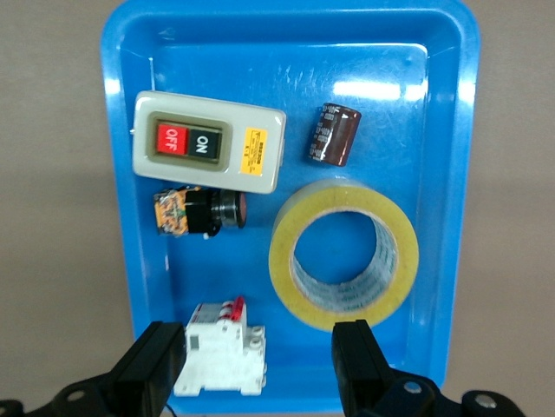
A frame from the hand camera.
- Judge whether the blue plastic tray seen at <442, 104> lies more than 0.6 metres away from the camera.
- no
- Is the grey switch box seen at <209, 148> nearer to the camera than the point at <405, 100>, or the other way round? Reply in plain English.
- In the depth comparison of the point at <405, 100> and the grey switch box seen at <209, 148>, the closer one is the grey switch box seen at <209, 148>.
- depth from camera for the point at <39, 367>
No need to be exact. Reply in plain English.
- The point at <39, 367> lies at roughly 0.32 metres from the camera.
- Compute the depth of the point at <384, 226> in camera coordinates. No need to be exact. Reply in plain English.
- In this image, the depth of the point at <384, 226> is roughly 0.24 metres.
